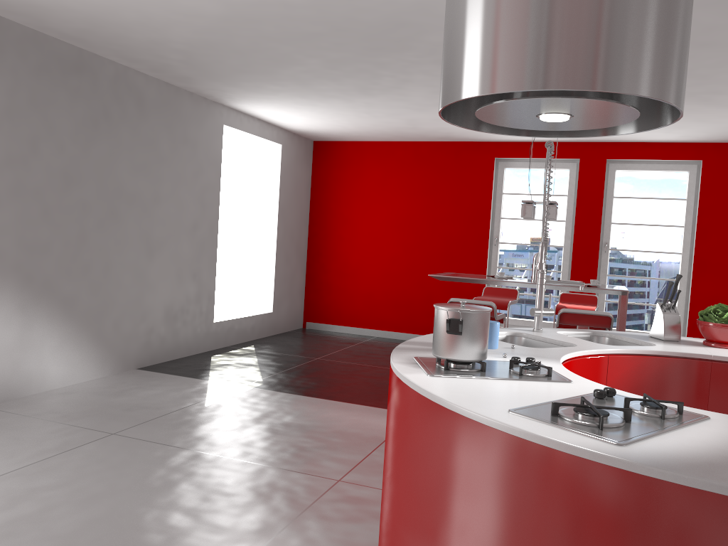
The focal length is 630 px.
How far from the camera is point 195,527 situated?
271 centimetres

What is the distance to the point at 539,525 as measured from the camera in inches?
53.8

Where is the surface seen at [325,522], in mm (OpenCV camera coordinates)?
(-171, 1124, 2836)

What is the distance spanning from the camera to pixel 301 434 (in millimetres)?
4072

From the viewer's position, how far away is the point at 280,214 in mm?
7966

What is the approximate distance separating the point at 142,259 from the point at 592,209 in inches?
199

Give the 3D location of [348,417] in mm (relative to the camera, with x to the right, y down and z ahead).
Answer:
(-110, 1039, 4529)

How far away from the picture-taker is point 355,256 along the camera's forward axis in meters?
8.52

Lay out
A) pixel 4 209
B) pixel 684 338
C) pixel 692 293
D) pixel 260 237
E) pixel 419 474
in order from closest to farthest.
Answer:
pixel 419 474 → pixel 684 338 → pixel 4 209 → pixel 692 293 → pixel 260 237

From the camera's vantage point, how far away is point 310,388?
5.33 m

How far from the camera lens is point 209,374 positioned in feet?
18.4

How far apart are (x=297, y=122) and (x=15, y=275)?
3839 mm

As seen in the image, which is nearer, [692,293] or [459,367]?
[459,367]

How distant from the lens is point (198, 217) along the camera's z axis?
6356 mm

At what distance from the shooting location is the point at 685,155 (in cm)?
710

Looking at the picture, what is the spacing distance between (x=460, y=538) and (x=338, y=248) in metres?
7.14

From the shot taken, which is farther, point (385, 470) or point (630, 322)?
point (630, 322)

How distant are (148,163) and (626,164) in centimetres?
533

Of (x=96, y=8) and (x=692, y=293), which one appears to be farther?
(x=692, y=293)

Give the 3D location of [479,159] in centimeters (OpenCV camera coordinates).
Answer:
(145, -142, 790)

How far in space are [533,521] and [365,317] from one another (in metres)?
7.13

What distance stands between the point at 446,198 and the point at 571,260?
1726 mm

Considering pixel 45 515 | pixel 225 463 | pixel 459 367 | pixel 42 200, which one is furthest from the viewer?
pixel 42 200
